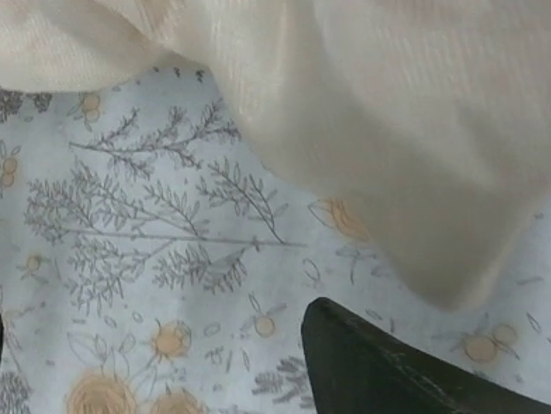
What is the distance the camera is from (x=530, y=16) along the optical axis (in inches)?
4.41

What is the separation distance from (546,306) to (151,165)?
18.4 cm

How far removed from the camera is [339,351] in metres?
0.124

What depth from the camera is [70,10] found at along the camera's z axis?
0.503 ft

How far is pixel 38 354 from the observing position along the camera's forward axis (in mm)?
308

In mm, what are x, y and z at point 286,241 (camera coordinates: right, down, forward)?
(4, 16, 287)

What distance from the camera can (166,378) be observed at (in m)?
0.291

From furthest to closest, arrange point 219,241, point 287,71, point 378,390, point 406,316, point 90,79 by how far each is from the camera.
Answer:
point 219,241 > point 406,316 > point 90,79 > point 287,71 > point 378,390

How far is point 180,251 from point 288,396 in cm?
8.5

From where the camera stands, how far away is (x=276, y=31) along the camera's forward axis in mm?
121

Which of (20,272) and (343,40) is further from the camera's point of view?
(20,272)

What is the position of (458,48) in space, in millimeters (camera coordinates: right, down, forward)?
(31, -27, 114)

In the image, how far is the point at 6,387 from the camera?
309mm

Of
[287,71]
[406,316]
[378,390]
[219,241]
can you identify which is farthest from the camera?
[219,241]

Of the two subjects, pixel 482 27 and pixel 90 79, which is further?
pixel 90 79

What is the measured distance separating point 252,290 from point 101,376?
0.091 metres

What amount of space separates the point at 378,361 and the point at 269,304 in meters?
0.183

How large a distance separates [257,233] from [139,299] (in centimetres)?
6.9

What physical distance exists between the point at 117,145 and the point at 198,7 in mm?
201

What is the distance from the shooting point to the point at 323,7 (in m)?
0.116

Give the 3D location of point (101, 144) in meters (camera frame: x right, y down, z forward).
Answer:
(-0.092, -0.034, 0.314)

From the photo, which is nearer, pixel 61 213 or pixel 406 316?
pixel 406 316

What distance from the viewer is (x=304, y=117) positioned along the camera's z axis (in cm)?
12.8
